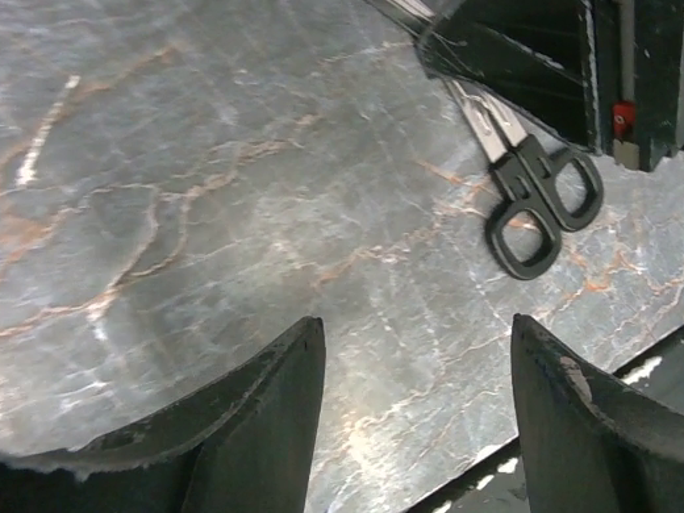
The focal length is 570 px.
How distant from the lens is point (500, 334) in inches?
8.57

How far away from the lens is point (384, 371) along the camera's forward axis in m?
0.201

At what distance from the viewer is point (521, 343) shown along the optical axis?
0.125m

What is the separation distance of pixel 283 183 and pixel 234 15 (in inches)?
2.10

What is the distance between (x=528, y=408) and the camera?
11.8 cm

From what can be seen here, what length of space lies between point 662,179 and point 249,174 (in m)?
0.189

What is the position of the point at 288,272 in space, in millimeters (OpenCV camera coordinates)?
(-17, 5, 189)

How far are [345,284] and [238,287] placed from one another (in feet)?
0.115

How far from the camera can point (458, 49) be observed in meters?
0.181

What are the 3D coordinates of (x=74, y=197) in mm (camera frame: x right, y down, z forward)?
(-73, -16, 168)

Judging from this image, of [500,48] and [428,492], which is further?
[428,492]

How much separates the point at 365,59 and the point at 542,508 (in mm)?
151

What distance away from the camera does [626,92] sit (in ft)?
0.421

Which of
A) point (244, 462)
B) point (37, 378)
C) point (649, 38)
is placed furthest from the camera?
point (37, 378)

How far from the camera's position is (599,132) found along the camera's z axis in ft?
0.466

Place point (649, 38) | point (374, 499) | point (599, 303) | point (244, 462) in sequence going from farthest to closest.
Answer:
point (599, 303) > point (374, 499) > point (649, 38) > point (244, 462)

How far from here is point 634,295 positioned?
0.796ft

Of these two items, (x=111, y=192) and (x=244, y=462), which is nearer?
(x=244, y=462)

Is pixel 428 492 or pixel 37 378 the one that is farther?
pixel 428 492

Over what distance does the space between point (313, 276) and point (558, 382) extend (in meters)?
0.110

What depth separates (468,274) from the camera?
21.2 centimetres

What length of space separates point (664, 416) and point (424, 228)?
133 mm

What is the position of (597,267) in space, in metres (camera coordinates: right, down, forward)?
(0.111, 0.005, 0.235)
